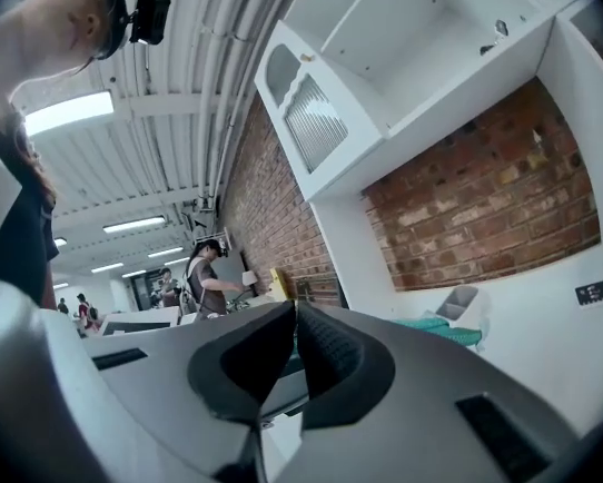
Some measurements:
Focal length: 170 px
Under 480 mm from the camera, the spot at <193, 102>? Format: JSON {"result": false}
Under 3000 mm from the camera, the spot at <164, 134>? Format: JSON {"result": true}
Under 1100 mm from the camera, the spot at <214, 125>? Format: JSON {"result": false}
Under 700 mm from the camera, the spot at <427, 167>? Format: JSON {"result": true}
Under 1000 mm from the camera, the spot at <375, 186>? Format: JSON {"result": true}
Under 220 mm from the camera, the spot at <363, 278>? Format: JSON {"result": false}
